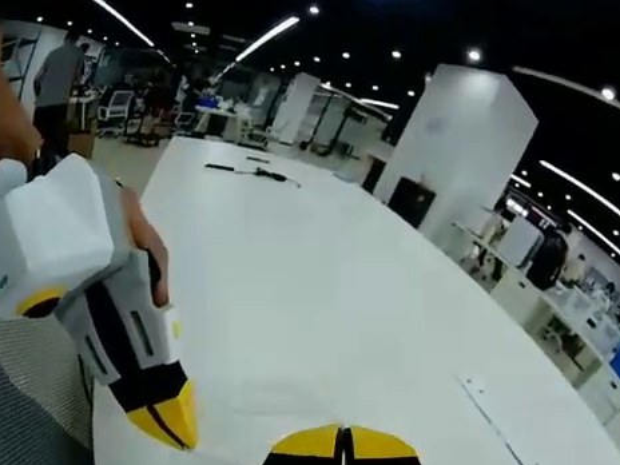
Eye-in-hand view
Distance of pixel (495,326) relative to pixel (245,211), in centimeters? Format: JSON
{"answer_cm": 82.2}
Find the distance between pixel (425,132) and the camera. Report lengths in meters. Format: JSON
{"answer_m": 2.788}
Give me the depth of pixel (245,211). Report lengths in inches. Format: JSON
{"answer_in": 29.9}
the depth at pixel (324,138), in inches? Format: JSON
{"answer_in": 240.6}
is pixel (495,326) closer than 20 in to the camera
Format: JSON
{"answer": false}
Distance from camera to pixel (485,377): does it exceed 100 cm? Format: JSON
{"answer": false}
